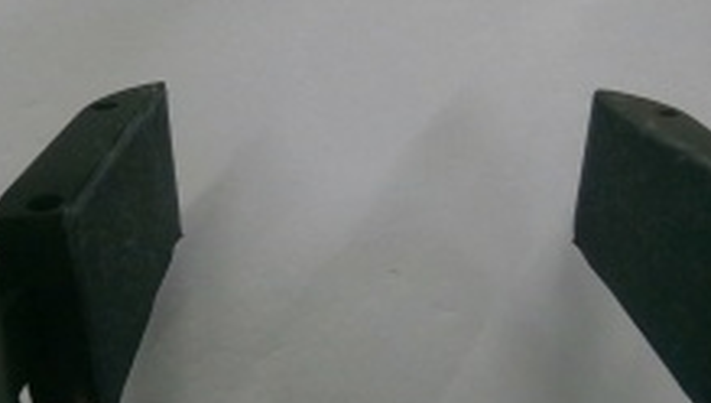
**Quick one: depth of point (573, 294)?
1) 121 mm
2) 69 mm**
1) 121 mm

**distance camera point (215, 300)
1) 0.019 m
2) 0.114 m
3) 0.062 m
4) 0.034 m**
2) 0.114 m

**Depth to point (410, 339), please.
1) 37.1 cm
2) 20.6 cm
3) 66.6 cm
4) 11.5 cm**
4) 11.5 cm

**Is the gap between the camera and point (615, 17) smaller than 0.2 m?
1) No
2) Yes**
2) Yes

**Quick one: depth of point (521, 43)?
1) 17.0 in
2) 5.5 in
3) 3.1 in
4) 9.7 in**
2) 5.5 in

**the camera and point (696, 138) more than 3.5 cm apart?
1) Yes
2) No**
1) Yes

